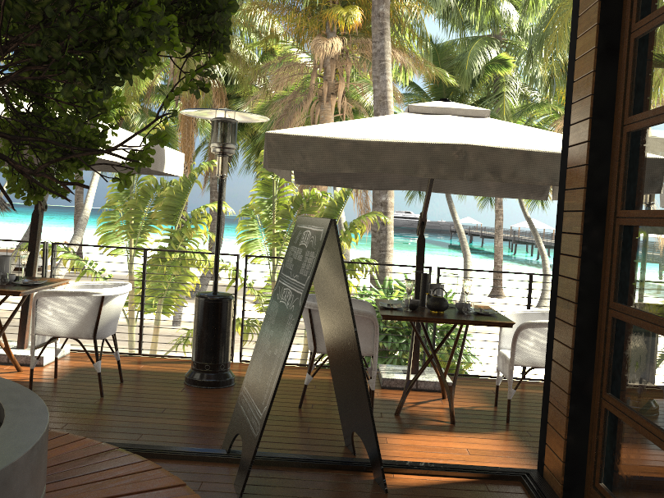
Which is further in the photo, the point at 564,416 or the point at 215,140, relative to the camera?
the point at 215,140

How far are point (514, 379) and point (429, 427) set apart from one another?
75.8 inches

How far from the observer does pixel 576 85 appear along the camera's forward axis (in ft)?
12.7

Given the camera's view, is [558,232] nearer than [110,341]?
Yes

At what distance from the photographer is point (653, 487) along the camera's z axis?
300 centimetres

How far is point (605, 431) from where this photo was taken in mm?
3565

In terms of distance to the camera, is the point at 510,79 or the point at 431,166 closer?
the point at 431,166

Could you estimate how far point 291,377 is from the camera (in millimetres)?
6204

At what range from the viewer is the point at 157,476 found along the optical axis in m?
2.40

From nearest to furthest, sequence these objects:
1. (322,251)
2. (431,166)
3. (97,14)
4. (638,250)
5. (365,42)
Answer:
(97,14), (638,250), (322,251), (431,166), (365,42)

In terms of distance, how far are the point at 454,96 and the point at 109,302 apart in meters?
29.6

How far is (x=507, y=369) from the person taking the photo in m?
5.26

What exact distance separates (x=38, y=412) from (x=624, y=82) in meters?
3.00

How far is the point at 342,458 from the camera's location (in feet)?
13.6

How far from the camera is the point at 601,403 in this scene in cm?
361

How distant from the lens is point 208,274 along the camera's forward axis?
28.1m

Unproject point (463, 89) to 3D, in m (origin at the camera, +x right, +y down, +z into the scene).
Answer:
(5.66, -6.90, 31.22)

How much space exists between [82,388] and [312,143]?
2668mm

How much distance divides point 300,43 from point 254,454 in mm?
19386

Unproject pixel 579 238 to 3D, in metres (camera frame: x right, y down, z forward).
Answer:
(1.26, -0.05, 3.69)

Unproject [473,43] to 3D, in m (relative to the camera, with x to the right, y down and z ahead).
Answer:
(6.35, -9.26, 32.56)

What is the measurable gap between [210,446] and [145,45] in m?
3.41

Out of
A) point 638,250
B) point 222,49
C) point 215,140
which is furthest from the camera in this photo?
point 215,140
